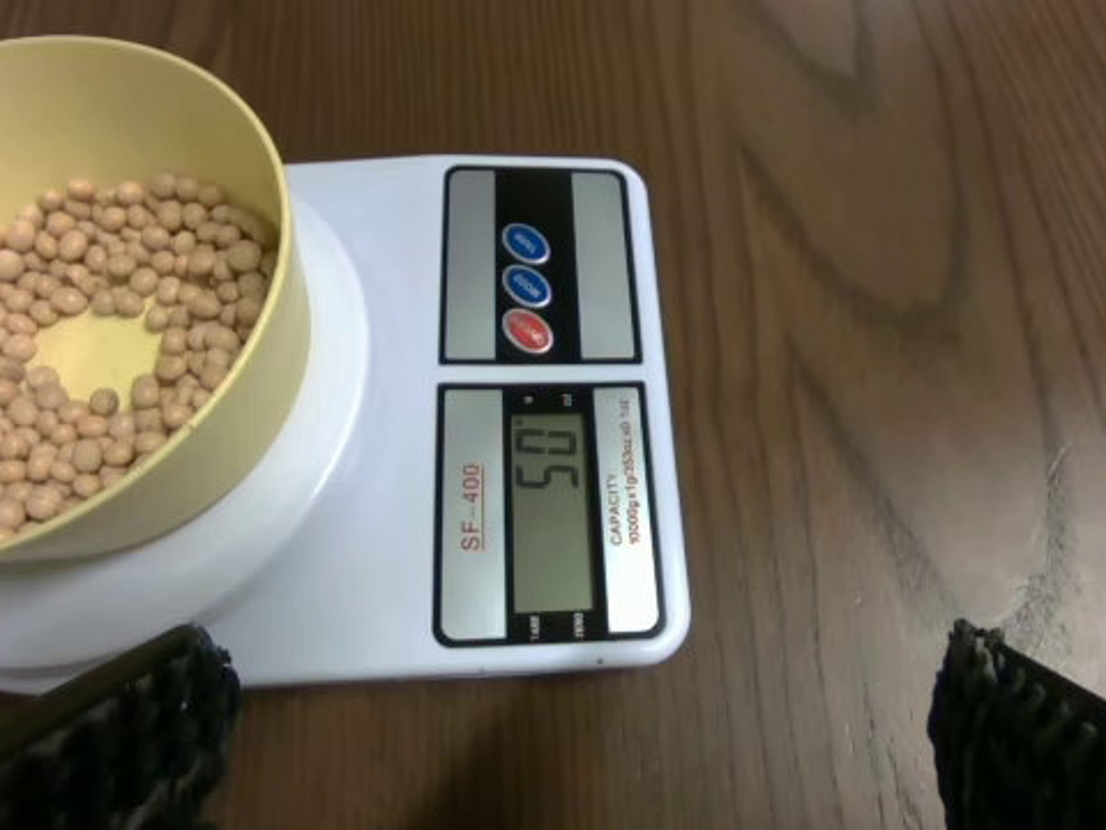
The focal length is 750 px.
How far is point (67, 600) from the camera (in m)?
0.160
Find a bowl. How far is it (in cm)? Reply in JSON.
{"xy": [10, 116], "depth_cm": 17.7}
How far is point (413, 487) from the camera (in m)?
0.190
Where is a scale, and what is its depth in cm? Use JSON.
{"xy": [438, 540], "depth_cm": 18.5}
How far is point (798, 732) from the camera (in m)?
0.186
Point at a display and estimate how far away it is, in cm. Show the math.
Pixel: (551, 471)
Endpoints: (551, 416), (551, 609)
Size in pixels = 609 - 416 = 193 px
Actual size ≈ 5.0 cm
Distance = focal length · actual size / size in pixels = 750 · 5.0 / 193 = 19.4 cm
